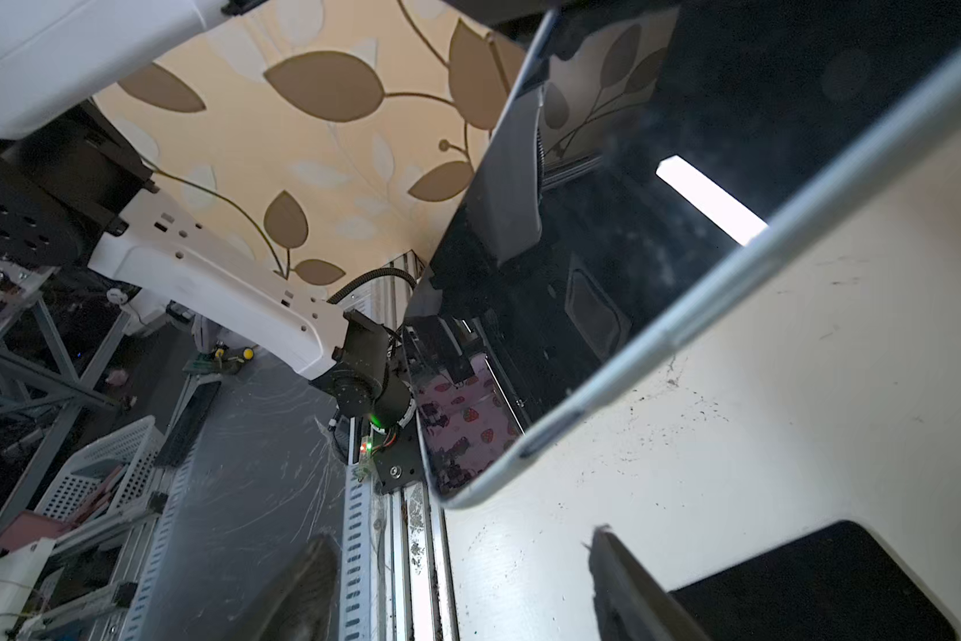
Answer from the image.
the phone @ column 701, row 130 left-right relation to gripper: right
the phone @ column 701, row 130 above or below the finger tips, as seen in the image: above
